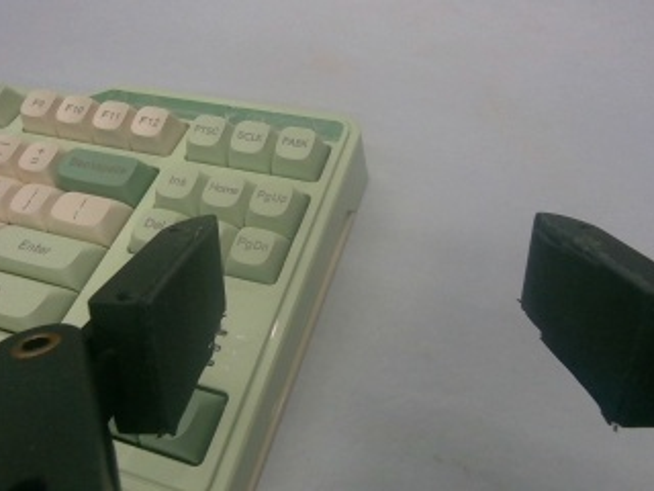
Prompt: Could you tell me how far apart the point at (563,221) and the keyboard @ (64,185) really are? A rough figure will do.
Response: Approximately 176mm.

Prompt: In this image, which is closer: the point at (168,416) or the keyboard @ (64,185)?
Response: The point at (168,416).

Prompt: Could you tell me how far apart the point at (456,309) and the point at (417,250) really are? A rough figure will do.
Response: Approximately 31mm.

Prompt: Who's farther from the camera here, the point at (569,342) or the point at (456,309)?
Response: The point at (456,309).

